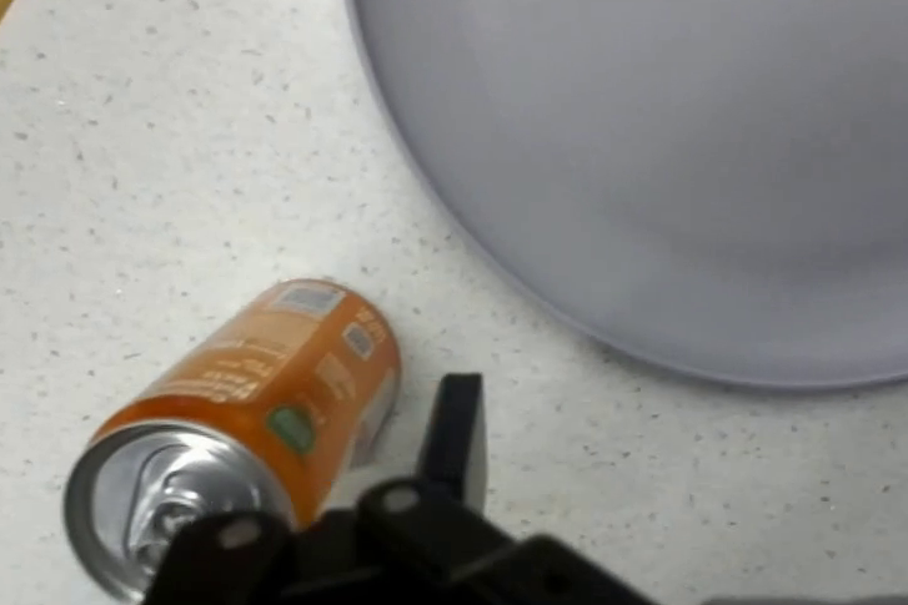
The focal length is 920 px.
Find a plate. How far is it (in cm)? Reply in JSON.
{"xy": [814, 112], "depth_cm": 26.2}
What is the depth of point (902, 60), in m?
0.257
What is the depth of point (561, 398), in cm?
29.5
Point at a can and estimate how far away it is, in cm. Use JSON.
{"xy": [275, 374], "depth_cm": 21.8}
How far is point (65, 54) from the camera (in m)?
0.269
